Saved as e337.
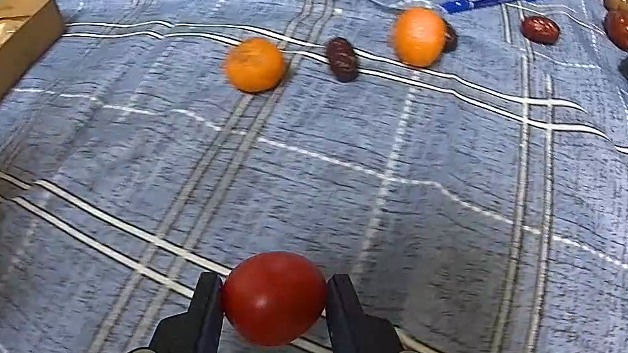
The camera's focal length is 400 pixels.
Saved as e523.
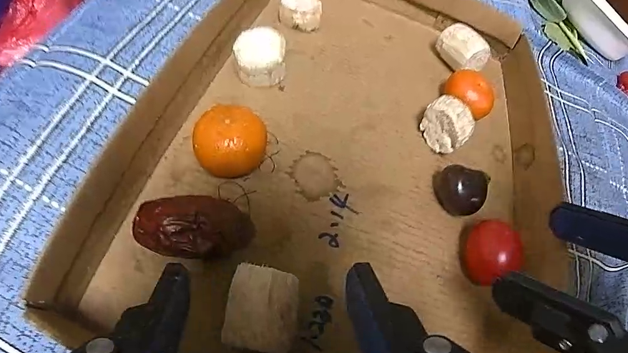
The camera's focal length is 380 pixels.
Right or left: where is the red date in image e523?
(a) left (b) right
(a)
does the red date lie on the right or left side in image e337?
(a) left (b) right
(b)
